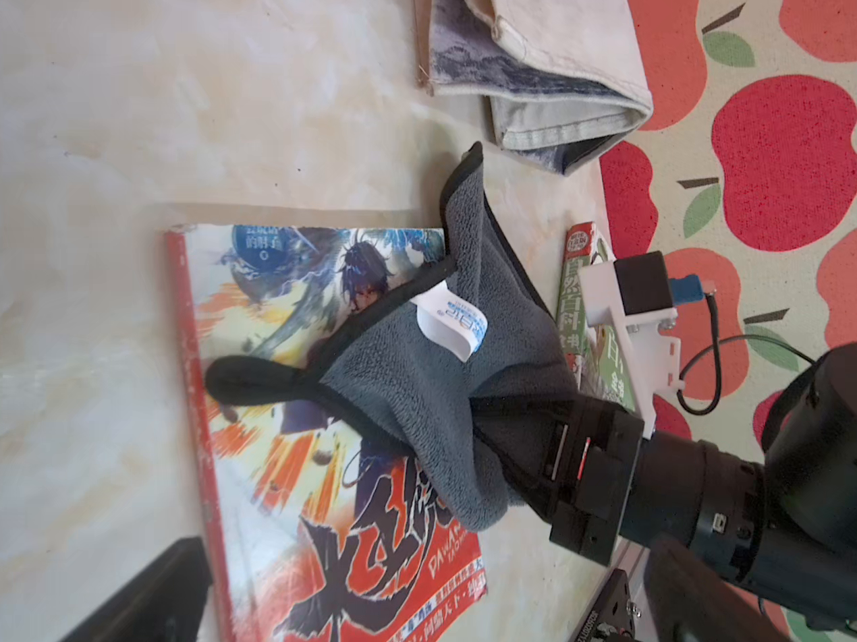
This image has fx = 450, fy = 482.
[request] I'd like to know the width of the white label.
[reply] The span of the white label from edge to edge is 0.029 m.
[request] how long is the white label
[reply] At full length, the white label measures close to 0.042 m.
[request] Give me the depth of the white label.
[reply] The range from the camera to the white label is 0.243 m.
